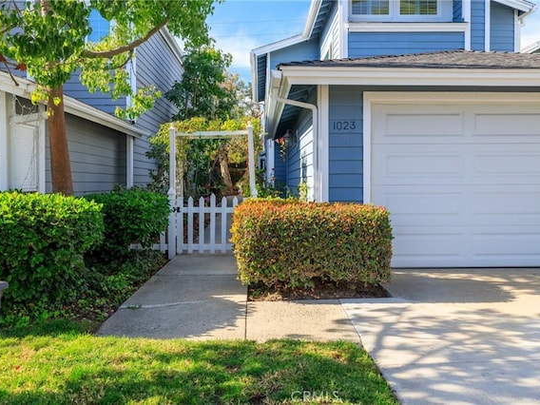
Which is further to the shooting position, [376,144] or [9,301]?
[376,144]

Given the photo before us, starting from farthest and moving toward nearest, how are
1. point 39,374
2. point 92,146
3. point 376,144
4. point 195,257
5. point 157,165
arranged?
point 157,165
point 92,146
point 195,257
point 376,144
point 39,374

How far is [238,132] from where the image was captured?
8.44 metres

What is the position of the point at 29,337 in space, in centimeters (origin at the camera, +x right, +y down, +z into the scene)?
(-204, 115, 373)

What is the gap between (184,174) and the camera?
33.8 feet

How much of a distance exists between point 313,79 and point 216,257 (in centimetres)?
342

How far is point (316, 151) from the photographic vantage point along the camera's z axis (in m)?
6.48

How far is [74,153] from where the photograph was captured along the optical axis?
839cm

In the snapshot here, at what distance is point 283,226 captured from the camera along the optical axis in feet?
15.9

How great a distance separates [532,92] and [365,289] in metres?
3.82

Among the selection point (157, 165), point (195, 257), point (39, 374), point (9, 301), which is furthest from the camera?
point (157, 165)

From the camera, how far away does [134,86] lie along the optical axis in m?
10.7

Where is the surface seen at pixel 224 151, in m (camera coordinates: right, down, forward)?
(-1.12, -1.26, 10.99)

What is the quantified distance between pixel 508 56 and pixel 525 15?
5190 mm

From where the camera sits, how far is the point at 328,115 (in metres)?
6.15

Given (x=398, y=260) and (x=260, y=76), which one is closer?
(x=398, y=260)

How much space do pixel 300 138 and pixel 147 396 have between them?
697 cm

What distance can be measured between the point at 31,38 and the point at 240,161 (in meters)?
7.05

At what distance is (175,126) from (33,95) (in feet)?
13.4

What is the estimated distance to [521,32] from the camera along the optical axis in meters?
11.5

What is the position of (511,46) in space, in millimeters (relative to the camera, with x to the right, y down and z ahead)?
(5958, -3853, 11084)

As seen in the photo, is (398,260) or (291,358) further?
(398,260)

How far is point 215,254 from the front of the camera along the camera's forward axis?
25.5ft
